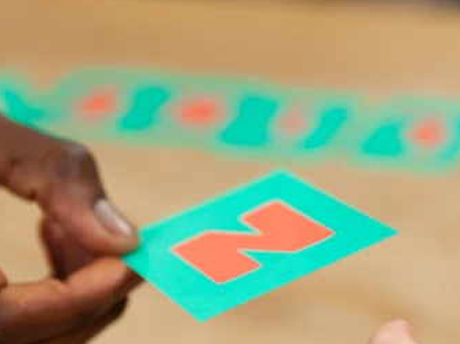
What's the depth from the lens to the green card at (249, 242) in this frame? Roughly 57.0 cm from the viewpoint.
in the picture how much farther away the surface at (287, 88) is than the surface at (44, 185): 39.6 cm.
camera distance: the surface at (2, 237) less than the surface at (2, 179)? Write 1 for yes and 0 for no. 0
